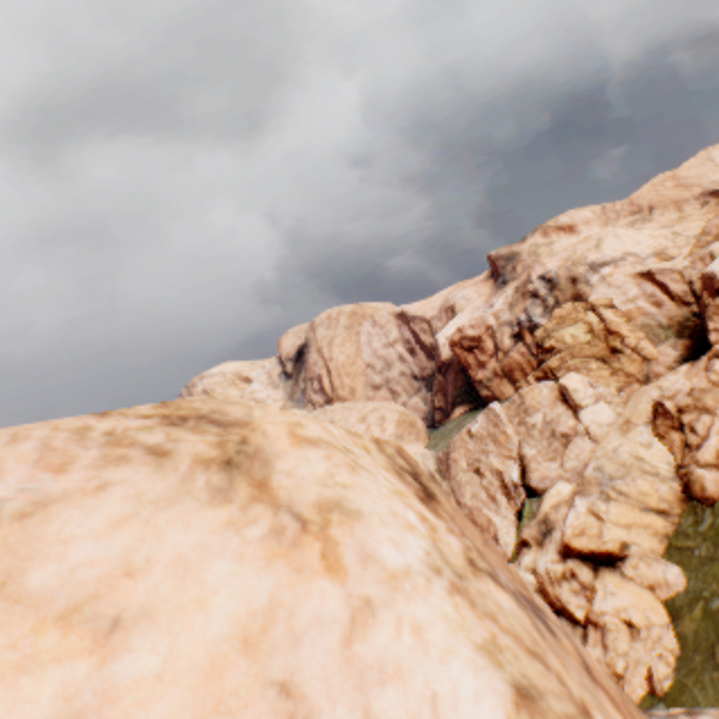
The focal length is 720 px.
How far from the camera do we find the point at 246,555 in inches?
160

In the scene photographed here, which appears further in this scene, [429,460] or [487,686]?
[429,460]

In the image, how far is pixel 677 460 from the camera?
124 feet

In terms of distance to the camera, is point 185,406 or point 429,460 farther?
point 429,460

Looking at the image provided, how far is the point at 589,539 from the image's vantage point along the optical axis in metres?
36.1

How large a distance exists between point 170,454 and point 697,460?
35.1 meters

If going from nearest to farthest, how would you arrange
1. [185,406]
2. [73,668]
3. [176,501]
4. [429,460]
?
1. [73,668]
2. [176,501]
3. [185,406]
4. [429,460]

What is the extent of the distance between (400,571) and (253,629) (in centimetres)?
92

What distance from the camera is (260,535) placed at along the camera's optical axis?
4218 millimetres

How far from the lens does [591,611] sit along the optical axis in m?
34.6

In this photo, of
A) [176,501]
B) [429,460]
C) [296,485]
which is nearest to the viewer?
[176,501]

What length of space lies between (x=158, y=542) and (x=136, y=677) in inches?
31.0

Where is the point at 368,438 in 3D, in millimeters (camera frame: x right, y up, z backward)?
(80, -577, -5943)

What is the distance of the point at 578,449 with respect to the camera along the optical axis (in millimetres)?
43295

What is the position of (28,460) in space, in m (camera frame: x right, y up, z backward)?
(-1.90, -0.54, -4.37)

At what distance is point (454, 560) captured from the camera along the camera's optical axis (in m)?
4.66

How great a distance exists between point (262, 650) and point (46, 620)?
96 centimetres

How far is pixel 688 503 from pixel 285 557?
35.7 meters

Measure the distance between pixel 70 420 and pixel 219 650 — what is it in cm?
210

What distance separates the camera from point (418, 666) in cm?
370

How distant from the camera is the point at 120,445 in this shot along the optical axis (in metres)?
4.67

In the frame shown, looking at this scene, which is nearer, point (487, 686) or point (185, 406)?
point (487, 686)

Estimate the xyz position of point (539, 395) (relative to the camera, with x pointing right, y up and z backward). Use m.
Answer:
(11.45, -1.94, -46.42)
